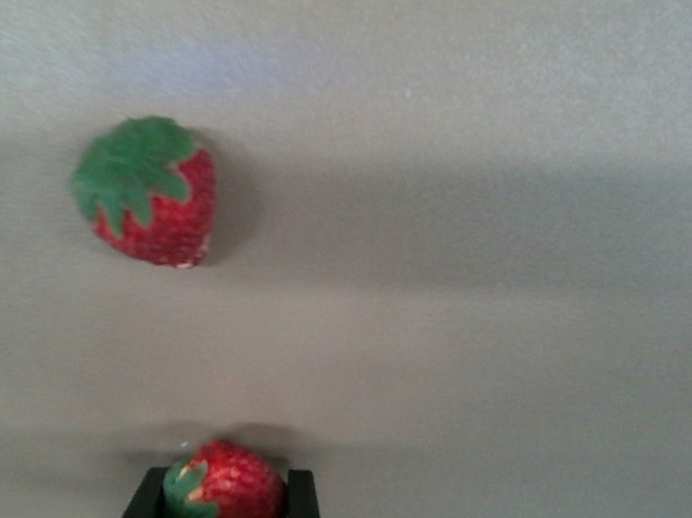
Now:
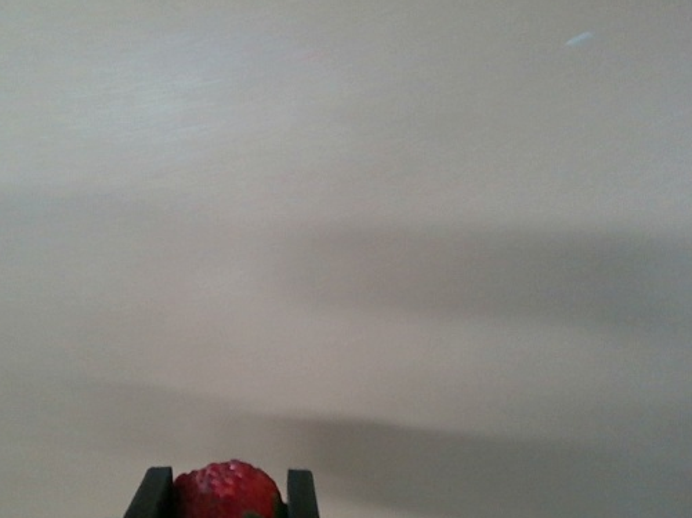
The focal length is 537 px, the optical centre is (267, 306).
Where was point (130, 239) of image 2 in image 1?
out of view
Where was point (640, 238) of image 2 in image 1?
out of view
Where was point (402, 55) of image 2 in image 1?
out of view
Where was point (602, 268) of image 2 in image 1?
out of view
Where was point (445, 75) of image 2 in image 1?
out of view
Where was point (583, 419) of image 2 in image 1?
out of view
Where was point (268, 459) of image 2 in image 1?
out of view
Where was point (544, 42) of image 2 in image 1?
out of view
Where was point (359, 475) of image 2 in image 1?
out of view
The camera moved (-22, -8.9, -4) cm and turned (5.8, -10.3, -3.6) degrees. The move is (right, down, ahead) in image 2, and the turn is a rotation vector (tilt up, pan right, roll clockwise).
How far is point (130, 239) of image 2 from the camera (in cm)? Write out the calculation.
Same point in image 1: out of view, so can't triangulate
Depth by eye ≈ 21.4 cm
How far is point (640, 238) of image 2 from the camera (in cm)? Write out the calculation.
Same point in image 1: out of view, so can't triangulate
Depth by eye ≈ 17.7 cm
